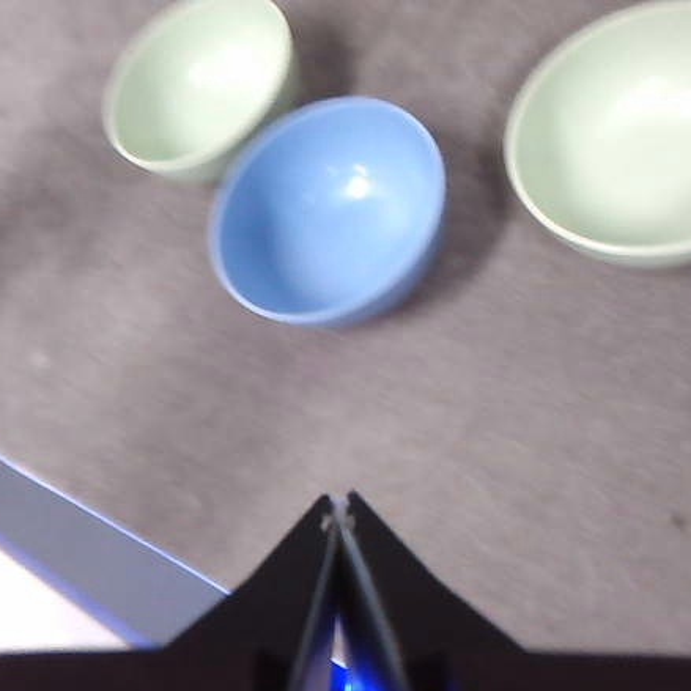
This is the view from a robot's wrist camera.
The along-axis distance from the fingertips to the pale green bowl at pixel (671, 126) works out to 28.2 centimetres.
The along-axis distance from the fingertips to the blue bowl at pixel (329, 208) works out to 33.7 centimetres.
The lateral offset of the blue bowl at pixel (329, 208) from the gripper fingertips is 0.5 centimetres left.
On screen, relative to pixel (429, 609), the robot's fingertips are higher.
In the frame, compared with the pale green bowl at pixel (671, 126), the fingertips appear lower.
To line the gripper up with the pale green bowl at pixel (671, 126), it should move 17.5 centimetres right and 5.9 centimetres up.
